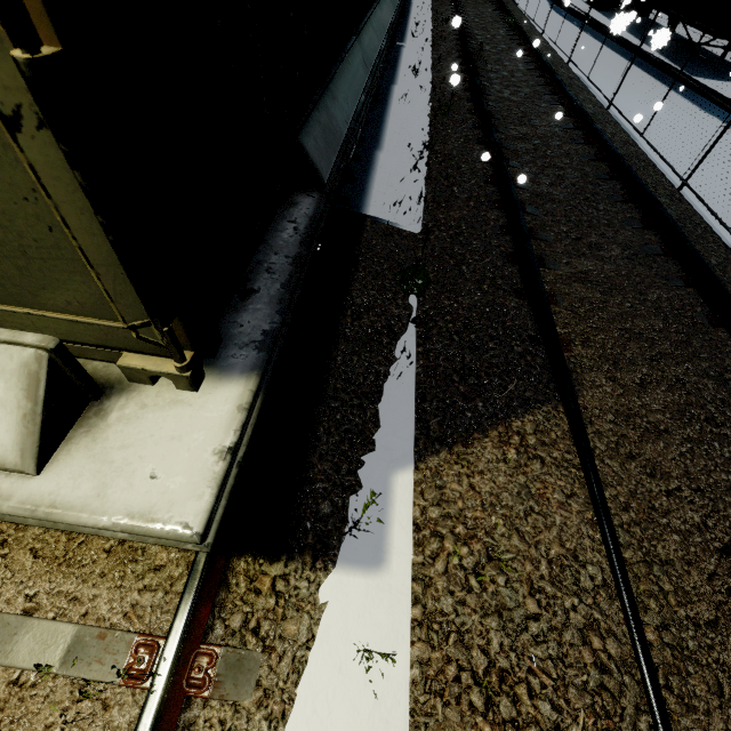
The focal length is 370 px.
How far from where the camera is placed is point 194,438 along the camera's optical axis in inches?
42.0

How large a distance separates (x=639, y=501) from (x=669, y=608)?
0.63 metres

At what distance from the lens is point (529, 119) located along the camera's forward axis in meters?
7.46

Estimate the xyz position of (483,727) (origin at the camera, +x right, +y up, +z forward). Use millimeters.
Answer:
(586, -1793, 1812)

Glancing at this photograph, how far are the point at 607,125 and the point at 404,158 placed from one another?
5225 mm

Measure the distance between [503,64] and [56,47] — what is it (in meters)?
13.0

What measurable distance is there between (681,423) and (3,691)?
4.72 m

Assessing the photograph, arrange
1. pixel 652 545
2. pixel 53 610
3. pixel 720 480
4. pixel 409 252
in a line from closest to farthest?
pixel 53 610
pixel 652 545
pixel 720 480
pixel 409 252

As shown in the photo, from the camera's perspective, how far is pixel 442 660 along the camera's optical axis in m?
1.98

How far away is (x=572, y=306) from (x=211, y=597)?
4.04 metres

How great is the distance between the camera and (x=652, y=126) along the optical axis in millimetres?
8383

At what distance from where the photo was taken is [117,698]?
1835 mm

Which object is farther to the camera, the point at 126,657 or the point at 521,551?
the point at 521,551

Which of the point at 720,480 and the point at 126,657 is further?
the point at 720,480

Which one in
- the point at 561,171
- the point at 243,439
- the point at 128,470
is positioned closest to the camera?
the point at 128,470

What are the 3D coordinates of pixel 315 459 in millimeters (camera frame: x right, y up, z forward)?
(-363, -688, 2668)

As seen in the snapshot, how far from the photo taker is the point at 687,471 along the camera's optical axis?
275cm

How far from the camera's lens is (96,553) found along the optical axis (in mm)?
2203

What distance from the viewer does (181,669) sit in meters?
1.83

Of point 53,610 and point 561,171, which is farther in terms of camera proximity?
point 561,171

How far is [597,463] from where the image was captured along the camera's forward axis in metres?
2.71

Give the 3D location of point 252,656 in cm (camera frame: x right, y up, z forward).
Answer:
(-60, -156, 196)

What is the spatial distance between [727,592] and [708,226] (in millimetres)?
5606
